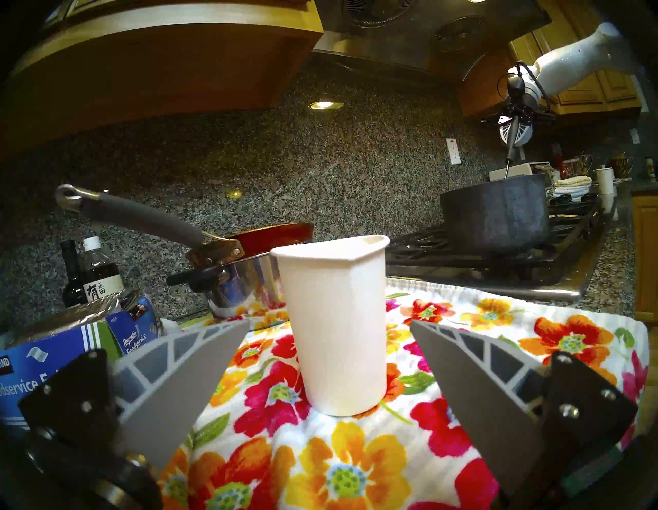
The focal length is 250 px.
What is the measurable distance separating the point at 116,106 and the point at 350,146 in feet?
1.970

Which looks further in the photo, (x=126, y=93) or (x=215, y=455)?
(x=126, y=93)

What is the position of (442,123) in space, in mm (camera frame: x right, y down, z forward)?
(474, -551, 972)

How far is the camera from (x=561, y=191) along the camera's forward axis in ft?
2.575

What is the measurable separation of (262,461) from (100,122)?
666 millimetres

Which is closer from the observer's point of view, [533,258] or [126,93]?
[533,258]

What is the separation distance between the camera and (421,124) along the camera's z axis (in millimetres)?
907

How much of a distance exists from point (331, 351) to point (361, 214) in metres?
0.659

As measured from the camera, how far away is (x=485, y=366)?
6.6 centimetres

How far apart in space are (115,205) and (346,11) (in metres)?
0.753

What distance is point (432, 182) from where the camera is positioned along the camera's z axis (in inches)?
36.71

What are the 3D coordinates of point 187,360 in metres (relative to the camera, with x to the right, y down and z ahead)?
(-0.046, 0.034, 0.076)

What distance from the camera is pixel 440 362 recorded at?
0.086 metres

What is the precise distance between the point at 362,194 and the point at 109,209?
68.4 centimetres

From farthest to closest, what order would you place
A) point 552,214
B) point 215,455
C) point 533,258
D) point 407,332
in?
point 552,214 → point 533,258 → point 407,332 → point 215,455

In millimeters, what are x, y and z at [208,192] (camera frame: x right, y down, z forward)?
(-275, -146, 555)

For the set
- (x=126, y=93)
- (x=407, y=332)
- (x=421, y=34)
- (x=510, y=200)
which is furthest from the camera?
(x=421, y=34)

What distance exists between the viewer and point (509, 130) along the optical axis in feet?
1.361

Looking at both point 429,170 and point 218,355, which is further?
point 429,170

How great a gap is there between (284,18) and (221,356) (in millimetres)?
505

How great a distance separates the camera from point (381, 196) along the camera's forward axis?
80.6 centimetres

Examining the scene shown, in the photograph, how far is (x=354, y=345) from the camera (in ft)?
0.458

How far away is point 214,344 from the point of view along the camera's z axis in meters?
0.091
